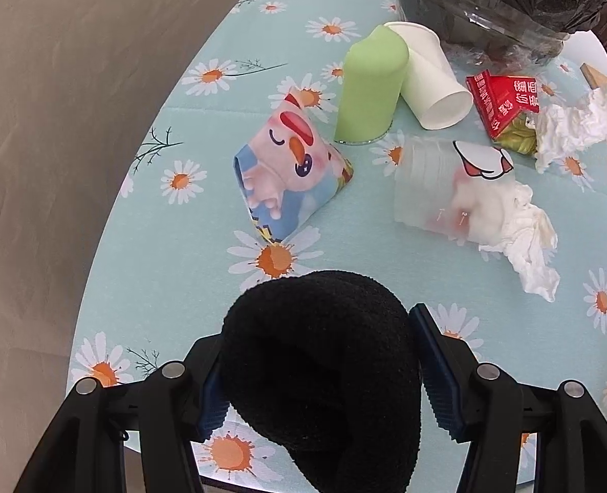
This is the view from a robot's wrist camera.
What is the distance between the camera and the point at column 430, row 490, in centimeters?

15.5

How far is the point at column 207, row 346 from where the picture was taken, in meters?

0.087

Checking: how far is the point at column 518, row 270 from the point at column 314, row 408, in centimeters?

18.1

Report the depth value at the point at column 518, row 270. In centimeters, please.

18.0

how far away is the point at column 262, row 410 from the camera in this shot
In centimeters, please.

7.6

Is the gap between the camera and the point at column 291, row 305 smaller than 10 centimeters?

Yes.

